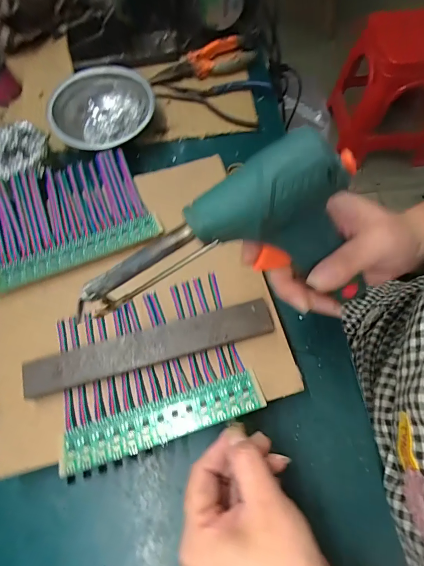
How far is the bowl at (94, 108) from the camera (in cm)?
44.0
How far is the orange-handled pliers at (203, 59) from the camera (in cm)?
48.6
